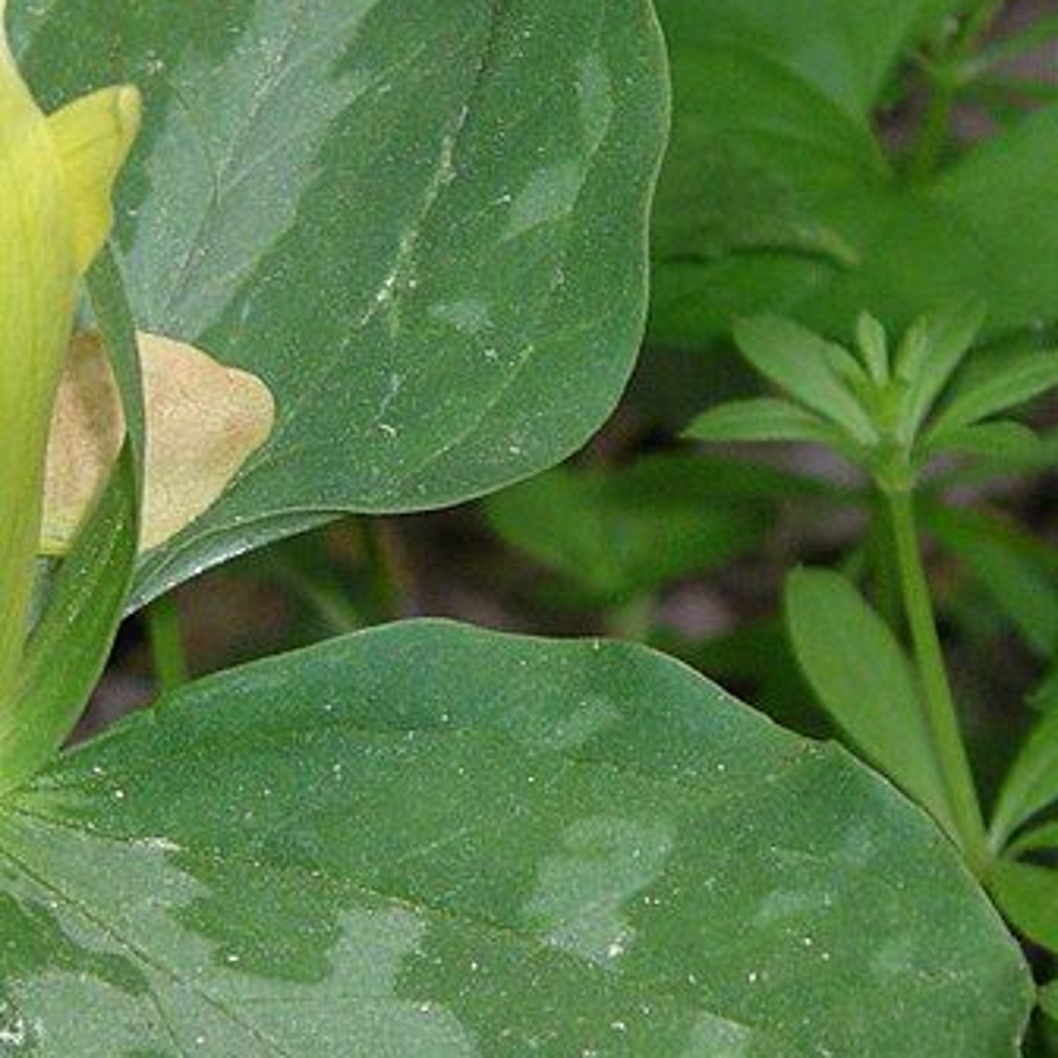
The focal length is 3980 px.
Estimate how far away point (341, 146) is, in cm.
27.1
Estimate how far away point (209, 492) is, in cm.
25.9
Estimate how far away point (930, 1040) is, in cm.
23.2
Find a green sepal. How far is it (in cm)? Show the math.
Position in the image: (86, 565)
Opposite edges: (4, 791), (111, 250)
Apparent size = sqrt((111 - 4)^2 + (791 - 250)^2) = 551 px
Physical size ≈ 3.5 cm
Distance from the camera = focal length * physical size / apparent size = 3980 * 3.5 / 551 = 25.3 cm
